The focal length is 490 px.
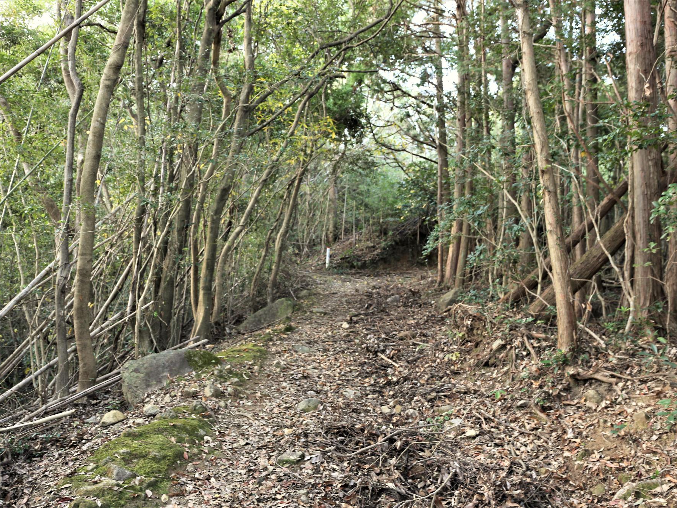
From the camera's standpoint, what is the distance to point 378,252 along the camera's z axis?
17.1 metres

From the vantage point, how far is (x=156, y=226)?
7.34 meters

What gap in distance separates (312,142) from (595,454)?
8.19 metres

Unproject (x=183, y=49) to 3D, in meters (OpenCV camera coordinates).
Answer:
(-2.56, -3.37, 8.06)

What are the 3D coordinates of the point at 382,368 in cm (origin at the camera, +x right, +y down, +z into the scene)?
(65, 168, 724)

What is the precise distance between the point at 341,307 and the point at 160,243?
5.33 m

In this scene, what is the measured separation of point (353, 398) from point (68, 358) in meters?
3.53

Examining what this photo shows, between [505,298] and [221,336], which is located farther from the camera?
[221,336]

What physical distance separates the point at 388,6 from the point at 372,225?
859cm

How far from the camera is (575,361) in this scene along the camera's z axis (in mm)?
5385

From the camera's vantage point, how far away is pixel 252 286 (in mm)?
11075

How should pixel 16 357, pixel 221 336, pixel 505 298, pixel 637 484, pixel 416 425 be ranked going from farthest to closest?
pixel 221 336 > pixel 505 298 > pixel 16 357 > pixel 416 425 > pixel 637 484

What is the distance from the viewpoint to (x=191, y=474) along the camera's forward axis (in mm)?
4000

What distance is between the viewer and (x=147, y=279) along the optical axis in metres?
7.18

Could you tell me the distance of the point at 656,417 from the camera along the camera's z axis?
420cm

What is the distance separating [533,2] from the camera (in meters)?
6.87

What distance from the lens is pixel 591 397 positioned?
4.88 m

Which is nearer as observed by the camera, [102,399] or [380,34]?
[102,399]

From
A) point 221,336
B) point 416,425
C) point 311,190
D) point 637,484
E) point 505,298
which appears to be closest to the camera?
point 637,484

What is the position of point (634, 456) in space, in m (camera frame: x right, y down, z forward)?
(2.38, 1.63, 4.02)

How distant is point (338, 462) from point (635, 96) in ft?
16.5

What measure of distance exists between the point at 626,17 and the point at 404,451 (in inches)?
211

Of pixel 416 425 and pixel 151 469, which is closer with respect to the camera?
pixel 151 469
